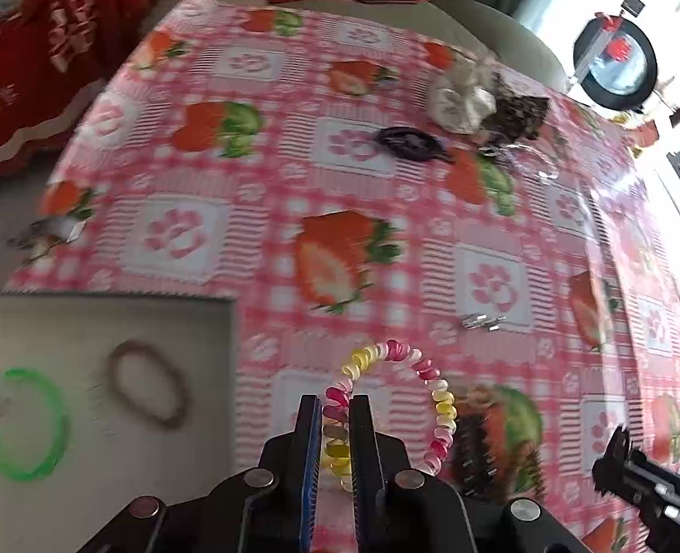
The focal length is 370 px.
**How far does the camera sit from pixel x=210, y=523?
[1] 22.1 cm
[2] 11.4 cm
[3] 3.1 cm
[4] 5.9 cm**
[4] 5.9 cm

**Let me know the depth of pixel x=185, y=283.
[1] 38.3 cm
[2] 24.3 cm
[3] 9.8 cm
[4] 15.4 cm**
[2] 24.3 cm

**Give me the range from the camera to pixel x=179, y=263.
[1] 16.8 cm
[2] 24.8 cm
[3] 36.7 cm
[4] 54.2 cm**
[2] 24.8 cm

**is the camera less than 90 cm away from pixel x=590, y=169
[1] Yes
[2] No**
[1] Yes

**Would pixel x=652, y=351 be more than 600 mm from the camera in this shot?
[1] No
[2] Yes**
[1] No

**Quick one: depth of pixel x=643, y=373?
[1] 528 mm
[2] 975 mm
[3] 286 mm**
[3] 286 mm

